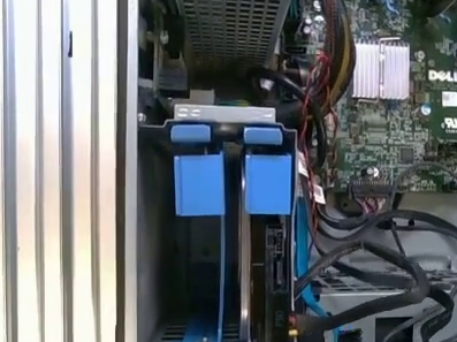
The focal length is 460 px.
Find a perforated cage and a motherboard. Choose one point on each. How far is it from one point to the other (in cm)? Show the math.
Perforated cage: at (233, 21), depth ~ 23.1 cm
Motherboard: at (448, 90), depth ~ 35.9 cm
Offset across the image ~ 15.3 cm
Depth offset = 35.9 - 23.1 = 12.8 cm
Straight-line distance = sqrt(offset across the image**2 + depth offset**2) = sqrt(15.3**2 + 12.8**2) = 19.9 cm
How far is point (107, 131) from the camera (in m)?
0.34
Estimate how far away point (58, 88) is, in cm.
33.2
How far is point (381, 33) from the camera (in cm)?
34.7
